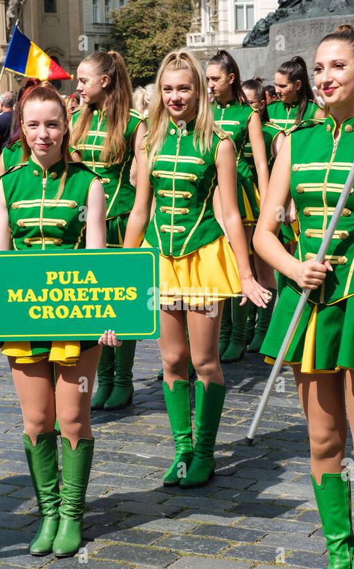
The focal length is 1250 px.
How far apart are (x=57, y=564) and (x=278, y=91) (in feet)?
19.8

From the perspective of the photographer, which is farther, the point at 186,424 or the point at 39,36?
the point at 39,36

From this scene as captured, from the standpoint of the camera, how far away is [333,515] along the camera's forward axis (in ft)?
15.2

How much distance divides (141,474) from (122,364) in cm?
164

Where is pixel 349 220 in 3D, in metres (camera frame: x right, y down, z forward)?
(0.61, -0.23, 4.44)

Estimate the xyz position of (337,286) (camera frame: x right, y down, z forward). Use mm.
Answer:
(575, 6, 4465)

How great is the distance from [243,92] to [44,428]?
13.1 ft

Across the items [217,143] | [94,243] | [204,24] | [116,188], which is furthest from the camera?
[204,24]

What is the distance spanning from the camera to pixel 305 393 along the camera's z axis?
462 centimetres

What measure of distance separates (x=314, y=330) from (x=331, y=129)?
2.39 ft

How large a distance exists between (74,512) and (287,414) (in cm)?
279

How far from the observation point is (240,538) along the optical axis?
214 inches

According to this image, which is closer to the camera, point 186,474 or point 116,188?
point 186,474

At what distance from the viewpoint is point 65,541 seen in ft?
17.2

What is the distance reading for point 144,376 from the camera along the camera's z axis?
918 cm

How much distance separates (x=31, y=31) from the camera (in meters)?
75.6

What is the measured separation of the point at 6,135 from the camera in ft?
53.8

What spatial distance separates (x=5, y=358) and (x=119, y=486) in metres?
3.72

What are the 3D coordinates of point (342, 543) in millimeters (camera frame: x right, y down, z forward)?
(626, 976, 4687)

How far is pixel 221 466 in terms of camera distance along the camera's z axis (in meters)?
6.67

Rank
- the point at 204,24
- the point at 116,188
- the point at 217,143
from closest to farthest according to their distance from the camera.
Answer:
1. the point at 217,143
2. the point at 116,188
3. the point at 204,24

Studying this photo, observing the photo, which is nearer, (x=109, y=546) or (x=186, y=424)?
(x=109, y=546)

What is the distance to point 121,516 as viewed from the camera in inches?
228
